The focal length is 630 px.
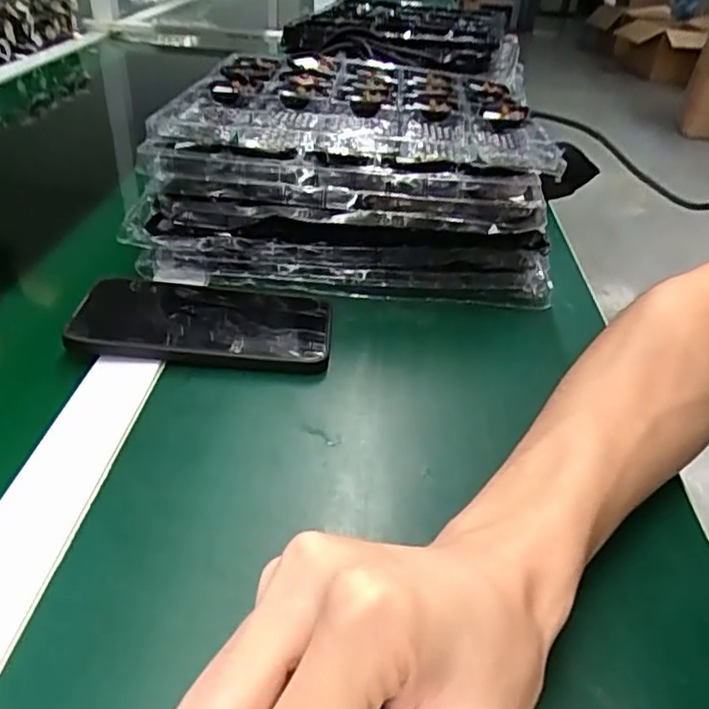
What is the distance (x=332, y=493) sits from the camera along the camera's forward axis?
0.32 m

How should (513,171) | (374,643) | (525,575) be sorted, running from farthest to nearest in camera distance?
(513,171) → (525,575) → (374,643)

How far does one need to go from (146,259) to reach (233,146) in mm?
107

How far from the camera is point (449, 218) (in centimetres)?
43.6

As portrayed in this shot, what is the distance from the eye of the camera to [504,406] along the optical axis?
377mm

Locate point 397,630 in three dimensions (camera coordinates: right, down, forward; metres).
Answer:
(0.011, 0.072, 0.165)

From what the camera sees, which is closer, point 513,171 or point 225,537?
point 225,537

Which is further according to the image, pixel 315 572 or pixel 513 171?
pixel 513 171

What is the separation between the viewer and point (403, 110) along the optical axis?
0.49 m

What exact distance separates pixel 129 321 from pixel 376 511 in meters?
0.22

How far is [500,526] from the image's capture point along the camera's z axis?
0.809ft

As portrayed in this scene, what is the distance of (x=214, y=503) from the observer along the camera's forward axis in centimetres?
30.1

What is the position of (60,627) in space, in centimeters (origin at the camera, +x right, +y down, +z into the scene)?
(-11.5, 10.7, 24.6)

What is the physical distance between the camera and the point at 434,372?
1.355 ft

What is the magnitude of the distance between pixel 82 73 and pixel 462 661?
145.8 centimetres

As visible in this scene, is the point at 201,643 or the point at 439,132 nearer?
the point at 201,643

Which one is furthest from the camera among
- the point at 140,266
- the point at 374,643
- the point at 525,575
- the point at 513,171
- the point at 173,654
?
the point at 140,266

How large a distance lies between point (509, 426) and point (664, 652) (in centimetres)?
13.7

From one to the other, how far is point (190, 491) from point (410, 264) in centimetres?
23.4

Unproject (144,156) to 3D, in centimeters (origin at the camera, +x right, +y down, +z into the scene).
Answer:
(-14.6, -13.7, 43.9)

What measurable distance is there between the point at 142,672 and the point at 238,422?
0.14 m

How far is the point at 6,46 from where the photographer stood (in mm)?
1097

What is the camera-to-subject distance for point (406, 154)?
42.9cm
